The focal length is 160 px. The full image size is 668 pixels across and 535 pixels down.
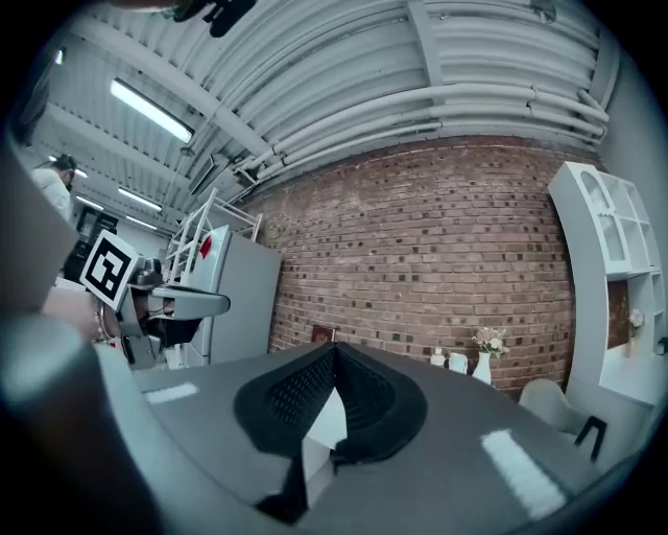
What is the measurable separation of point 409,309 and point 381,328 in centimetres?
19.8

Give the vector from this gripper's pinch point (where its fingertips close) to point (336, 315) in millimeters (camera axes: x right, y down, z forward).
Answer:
(11, 288, 930)

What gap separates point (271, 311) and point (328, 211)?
1017 millimetres

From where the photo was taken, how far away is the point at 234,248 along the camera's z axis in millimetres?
936

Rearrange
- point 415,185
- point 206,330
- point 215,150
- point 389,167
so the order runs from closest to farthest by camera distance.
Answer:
point 206,330
point 415,185
point 389,167
point 215,150

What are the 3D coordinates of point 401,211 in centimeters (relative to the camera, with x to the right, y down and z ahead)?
(44.7, -36.3, 100.5)

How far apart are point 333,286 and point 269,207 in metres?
1.382

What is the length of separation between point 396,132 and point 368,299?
132.7 centimetres

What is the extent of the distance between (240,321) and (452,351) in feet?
4.318

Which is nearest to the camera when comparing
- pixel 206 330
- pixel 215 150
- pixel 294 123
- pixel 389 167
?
pixel 206 330

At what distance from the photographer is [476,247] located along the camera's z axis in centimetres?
72.6

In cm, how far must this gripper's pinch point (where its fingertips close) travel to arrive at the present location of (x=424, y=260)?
92.4

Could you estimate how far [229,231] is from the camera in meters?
0.900

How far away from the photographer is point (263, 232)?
1724mm

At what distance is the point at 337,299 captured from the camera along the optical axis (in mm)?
1064

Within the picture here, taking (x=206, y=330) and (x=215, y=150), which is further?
(x=215, y=150)

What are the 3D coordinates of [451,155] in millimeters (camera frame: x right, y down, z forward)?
(889, -844, 907)

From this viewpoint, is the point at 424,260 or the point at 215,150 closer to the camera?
the point at 424,260

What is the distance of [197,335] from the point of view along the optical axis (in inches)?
30.33

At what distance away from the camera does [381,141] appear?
1.218 metres

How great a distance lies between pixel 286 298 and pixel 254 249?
483mm

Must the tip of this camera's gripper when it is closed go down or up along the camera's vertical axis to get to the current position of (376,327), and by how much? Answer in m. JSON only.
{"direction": "down", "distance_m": 0.325}

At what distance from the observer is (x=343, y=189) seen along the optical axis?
4.278 feet

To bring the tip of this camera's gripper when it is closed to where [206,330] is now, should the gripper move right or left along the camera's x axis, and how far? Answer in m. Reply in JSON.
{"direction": "left", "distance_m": 0.774}

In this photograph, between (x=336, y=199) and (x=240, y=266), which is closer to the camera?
(x=240, y=266)

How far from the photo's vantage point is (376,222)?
1.075 metres

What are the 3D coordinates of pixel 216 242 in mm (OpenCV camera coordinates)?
(-796, -145, 899)
